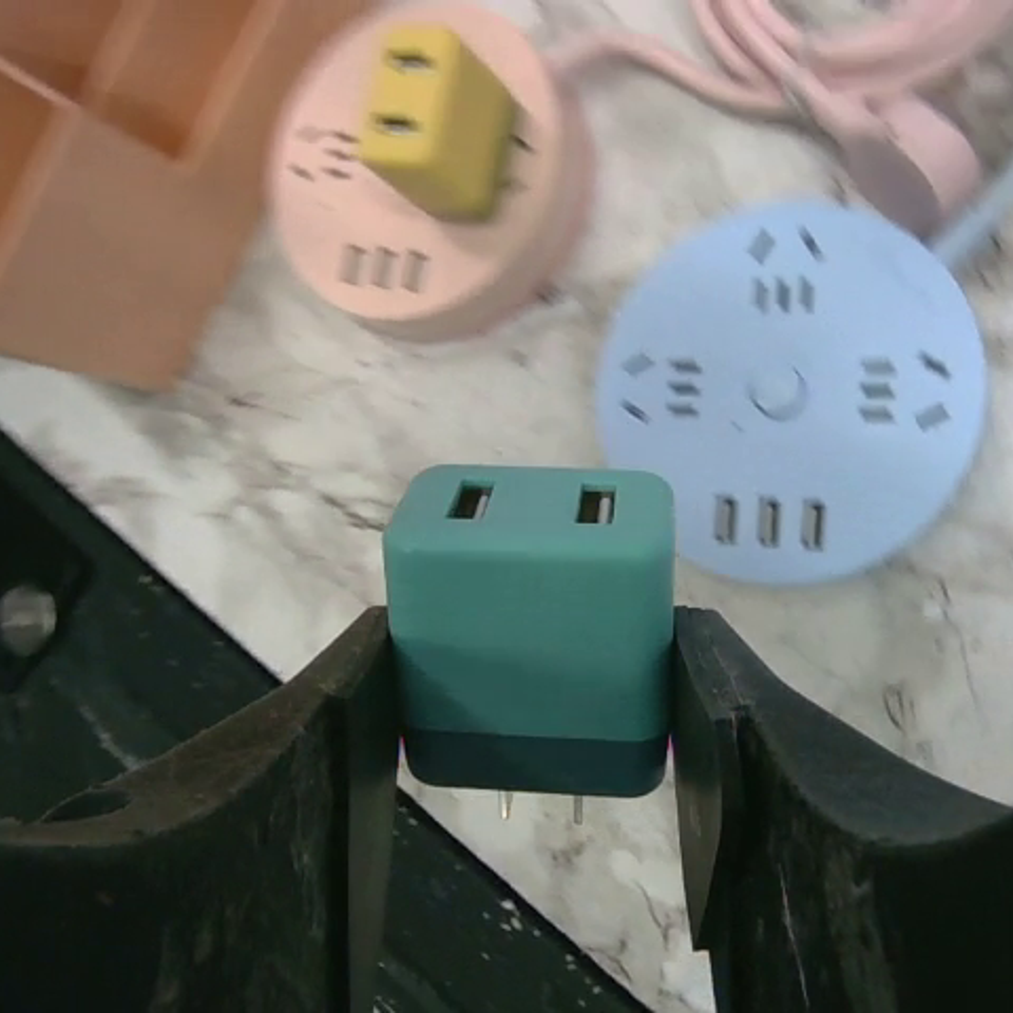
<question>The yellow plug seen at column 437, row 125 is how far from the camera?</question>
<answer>about 246 mm</answer>
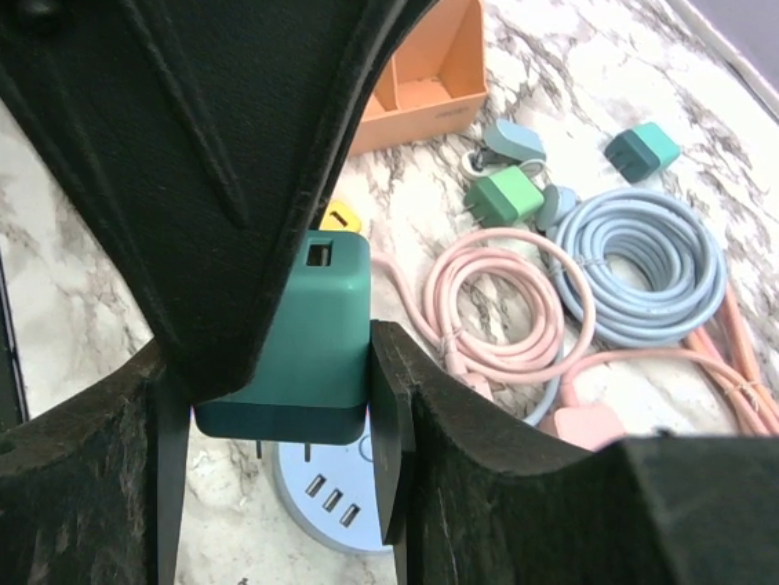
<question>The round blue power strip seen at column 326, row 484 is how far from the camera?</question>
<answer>about 329 mm</answer>
